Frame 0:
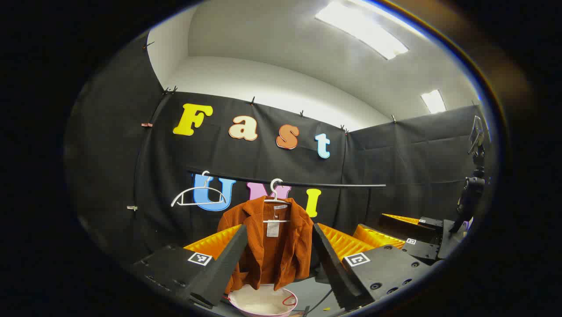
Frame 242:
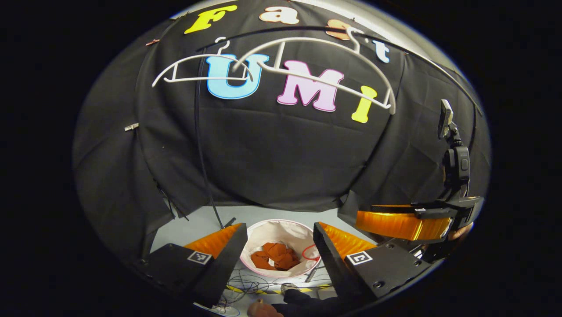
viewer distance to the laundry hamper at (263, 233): 0.70 m
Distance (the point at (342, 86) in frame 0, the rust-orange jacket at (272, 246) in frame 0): 2.84 m
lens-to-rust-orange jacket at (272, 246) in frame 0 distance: 0.50 m
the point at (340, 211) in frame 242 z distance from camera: 1.19 m
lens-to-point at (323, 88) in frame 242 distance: 0.64 m
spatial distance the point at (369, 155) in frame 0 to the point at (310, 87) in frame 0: 1.64 m
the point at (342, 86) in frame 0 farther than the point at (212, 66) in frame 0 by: 0.55 m
